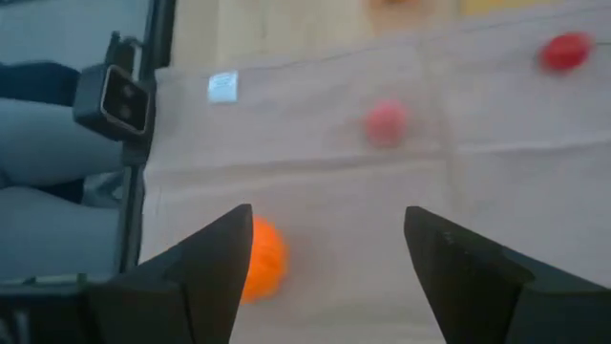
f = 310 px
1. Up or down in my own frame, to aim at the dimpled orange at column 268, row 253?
down
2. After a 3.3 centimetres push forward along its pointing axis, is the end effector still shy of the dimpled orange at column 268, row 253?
yes
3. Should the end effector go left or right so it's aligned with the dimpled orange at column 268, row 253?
left
